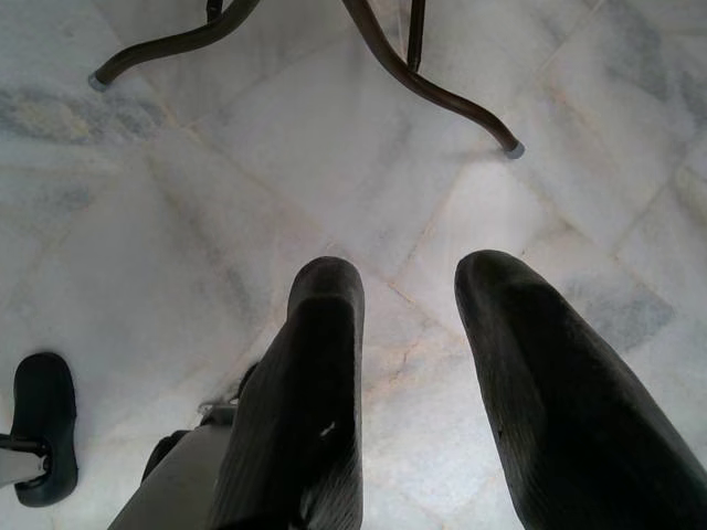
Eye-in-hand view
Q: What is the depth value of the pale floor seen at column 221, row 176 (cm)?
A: 63.7 cm
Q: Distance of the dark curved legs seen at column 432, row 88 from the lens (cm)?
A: 60.9 cm
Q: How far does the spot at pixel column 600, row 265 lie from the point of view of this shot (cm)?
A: 68.9 cm
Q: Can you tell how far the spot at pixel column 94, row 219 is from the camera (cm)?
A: 61.6 cm
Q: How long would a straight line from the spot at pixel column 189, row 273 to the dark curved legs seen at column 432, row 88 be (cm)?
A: 42.0 cm
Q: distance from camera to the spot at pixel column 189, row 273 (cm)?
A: 62.4 cm
